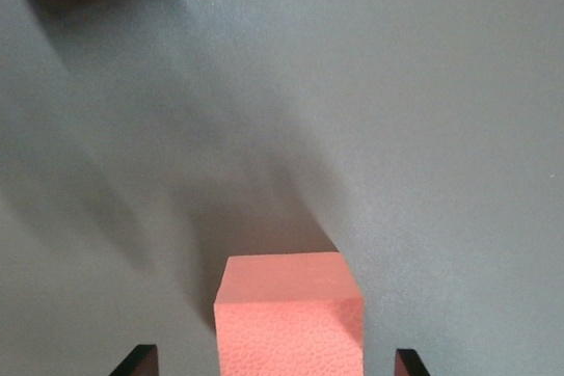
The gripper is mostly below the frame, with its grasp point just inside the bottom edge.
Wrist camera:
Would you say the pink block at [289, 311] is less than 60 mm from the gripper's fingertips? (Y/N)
Y

